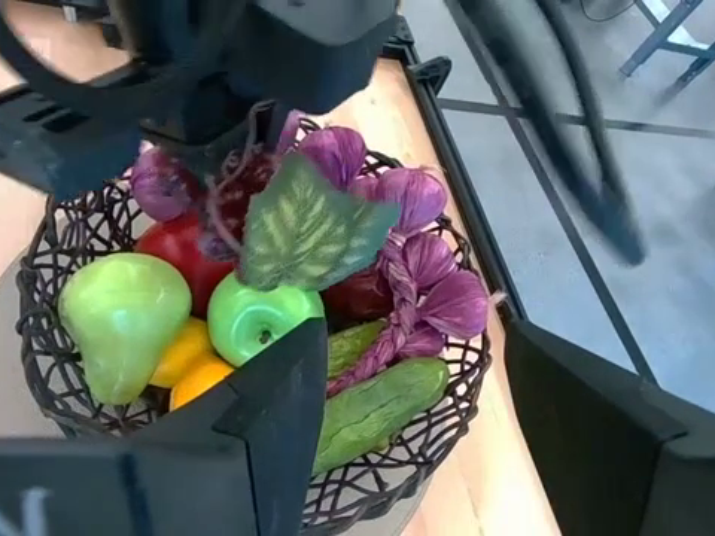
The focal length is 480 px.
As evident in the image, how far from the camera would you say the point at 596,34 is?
3102 mm

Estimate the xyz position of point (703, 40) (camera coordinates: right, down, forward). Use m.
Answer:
(2.349, -1.540, 3.191)

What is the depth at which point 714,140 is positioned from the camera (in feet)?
9.136

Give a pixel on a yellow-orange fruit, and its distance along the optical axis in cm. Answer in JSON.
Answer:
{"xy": [191, 369], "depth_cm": 32.6}

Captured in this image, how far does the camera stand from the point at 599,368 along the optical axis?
8.0 cm

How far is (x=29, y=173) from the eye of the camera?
0.147 meters

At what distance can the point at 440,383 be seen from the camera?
0.336 meters

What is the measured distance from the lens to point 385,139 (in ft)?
1.969

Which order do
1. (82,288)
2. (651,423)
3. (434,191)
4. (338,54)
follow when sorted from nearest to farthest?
(651,423) < (338,54) < (82,288) < (434,191)

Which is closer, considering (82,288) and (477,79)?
(82,288)

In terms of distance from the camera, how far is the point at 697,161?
2594mm

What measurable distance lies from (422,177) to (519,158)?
6.396 feet

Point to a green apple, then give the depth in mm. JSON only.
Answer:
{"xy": [261, 322], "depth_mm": 322}

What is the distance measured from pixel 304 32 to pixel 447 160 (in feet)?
1.586

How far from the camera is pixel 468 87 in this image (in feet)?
7.738

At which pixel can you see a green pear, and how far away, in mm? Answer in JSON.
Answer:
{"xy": [125, 322], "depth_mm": 284}

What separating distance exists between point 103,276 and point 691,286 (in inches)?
91.97

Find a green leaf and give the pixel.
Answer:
[309, 224]

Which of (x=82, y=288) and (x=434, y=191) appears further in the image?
(x=434, y=191)

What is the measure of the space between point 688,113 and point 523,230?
6.184ft

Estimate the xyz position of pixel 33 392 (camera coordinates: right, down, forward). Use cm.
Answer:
(-17.2, 6.6, 25.5)
